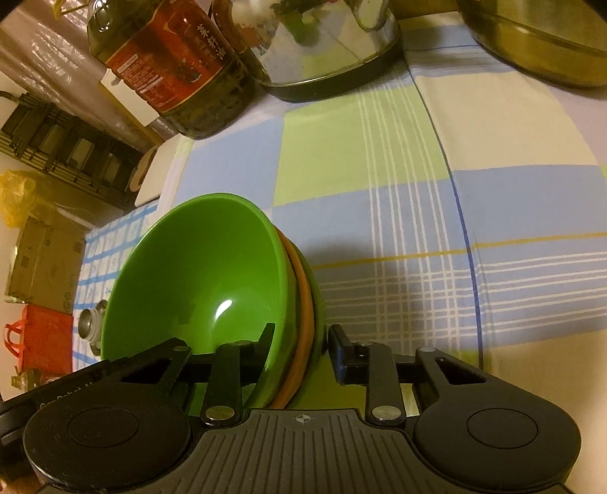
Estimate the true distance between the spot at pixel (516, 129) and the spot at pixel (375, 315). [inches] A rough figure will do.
9 in

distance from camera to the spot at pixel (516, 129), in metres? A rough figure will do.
0.20 m

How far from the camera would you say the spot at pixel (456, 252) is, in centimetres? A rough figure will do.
20 cm

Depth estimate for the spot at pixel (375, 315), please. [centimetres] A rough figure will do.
21 cm

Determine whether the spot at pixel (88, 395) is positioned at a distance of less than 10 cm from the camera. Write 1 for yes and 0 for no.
1

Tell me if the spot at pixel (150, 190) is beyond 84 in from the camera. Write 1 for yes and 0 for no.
0

